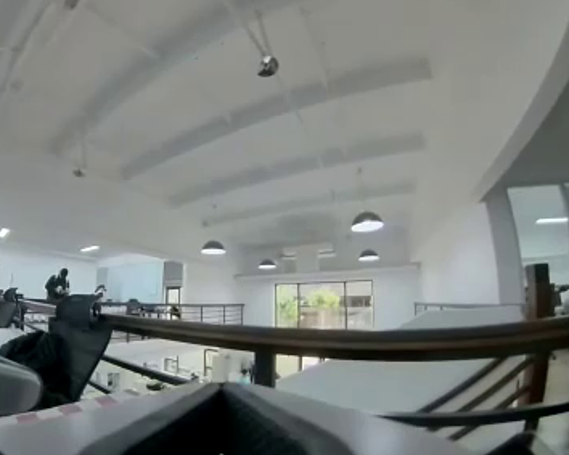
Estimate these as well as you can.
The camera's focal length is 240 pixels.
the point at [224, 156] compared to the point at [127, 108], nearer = point at [127, 108]
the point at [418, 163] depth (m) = 4.44
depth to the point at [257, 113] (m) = 3.41
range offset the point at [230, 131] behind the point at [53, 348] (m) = 2.84
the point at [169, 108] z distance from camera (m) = 3.05
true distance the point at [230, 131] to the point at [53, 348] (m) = 3.48
